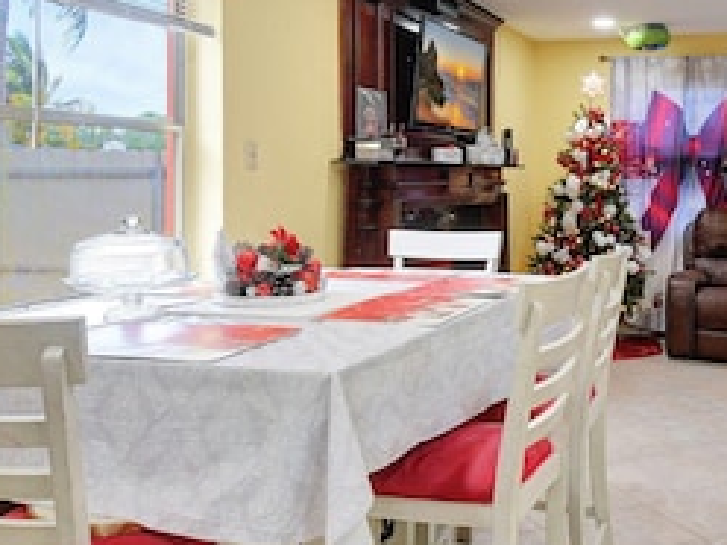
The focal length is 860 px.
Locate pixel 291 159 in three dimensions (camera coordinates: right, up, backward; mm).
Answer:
(-289, 506, -3913)

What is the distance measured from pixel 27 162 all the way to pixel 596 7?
3.84 metres

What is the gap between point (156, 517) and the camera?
1.75 meters

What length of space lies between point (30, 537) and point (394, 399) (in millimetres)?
626

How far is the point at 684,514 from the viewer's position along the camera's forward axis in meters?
3.15

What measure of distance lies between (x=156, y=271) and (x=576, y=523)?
1313 millimetres

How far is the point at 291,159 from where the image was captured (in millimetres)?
3913

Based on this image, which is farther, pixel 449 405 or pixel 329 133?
pixel 329 133

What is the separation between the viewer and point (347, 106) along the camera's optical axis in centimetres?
425

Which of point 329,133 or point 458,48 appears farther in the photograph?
point 458,48

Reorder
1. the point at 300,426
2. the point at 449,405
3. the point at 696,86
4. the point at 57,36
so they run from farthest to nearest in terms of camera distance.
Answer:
the point at 696,86
the point at 57,36
the point at 449,405
the point at 300,426

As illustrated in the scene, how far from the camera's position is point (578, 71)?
6750 millimetres

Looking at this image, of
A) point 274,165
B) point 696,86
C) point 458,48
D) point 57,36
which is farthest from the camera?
point 696,86

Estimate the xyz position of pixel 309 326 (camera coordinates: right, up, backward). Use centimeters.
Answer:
(-11, -11, -209)

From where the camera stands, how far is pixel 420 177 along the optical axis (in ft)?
15.3

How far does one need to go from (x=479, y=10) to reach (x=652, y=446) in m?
3.07

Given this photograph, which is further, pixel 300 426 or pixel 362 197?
pixel 362 197

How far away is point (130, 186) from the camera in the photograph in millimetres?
3272

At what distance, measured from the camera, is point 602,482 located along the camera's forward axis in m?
2.77

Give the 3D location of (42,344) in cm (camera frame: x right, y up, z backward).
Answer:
(-46, -9, -147)

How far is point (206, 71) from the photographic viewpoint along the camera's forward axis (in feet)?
11.5

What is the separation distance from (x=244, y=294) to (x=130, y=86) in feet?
3.91

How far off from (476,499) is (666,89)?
5.35m
